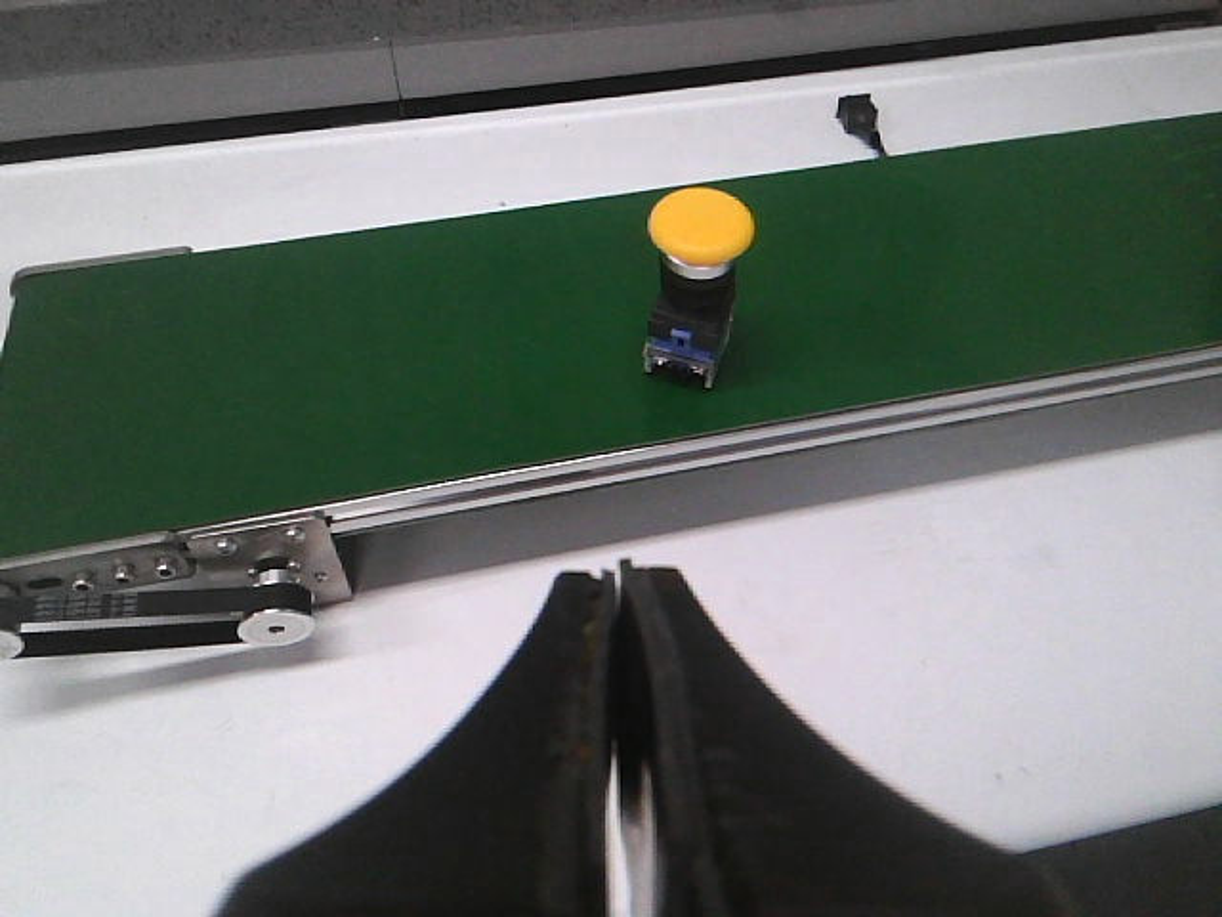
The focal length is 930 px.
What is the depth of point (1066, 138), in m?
0.487
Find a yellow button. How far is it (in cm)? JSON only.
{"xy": [701, 228], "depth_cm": 33.3}
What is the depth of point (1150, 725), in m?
0.376
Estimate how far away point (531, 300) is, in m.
0.418
